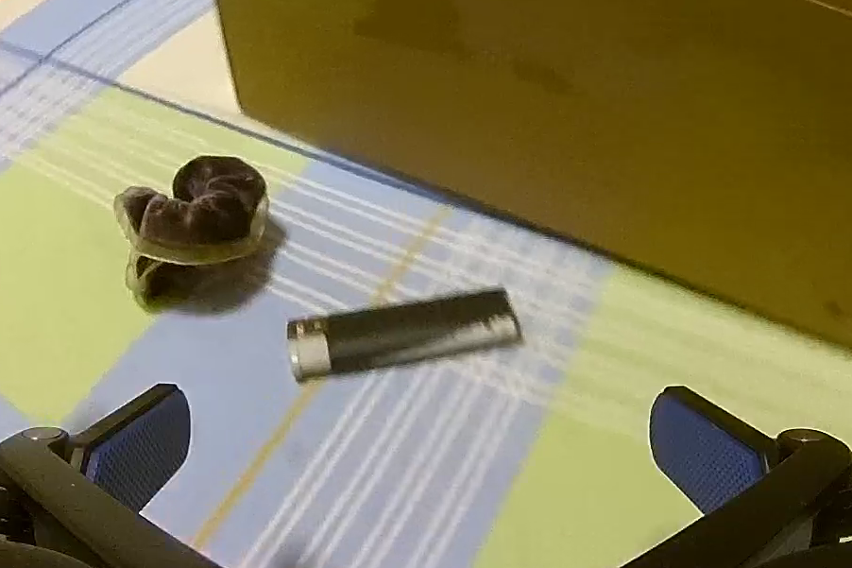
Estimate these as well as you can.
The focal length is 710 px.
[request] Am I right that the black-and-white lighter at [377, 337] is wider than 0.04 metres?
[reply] no
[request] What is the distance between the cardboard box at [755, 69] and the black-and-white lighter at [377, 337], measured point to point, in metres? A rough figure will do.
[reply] 0.15 metres
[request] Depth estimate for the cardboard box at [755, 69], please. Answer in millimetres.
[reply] 190 millimetres
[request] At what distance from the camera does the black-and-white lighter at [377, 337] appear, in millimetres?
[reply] 242 millimetres
